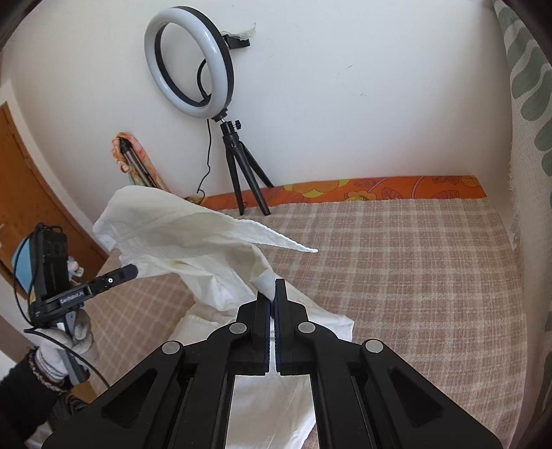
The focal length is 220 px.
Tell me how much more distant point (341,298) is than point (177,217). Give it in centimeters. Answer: Roughly 10.5cm
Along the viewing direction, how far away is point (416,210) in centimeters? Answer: Roughly 31.2cm
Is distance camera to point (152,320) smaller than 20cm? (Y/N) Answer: N
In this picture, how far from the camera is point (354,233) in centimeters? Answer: Roughly 33.4cm
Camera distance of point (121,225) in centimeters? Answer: Roughly 17.2cm
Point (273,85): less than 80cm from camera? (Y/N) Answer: Y
